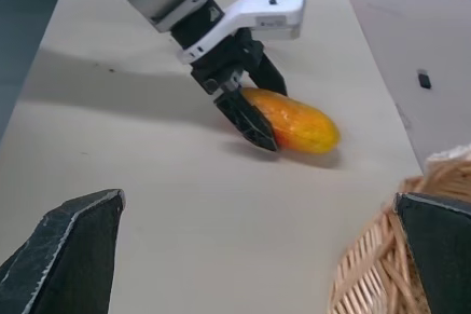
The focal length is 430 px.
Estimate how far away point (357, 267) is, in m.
0.281
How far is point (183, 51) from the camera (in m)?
0.358
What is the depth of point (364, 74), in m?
0.526
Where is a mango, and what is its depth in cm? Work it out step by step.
Pixel: (304, 130)
Edges: (279, 145), (296, 101)
Span in the image = √((296 − 279)² + (145 − 101)²) = 47 px
Actual span ≈ 4.3 cm
Distance from the camera = focal length × actual span ÷ span in the image = 430 × 4.3 ÷ 47 = 39.3 cm
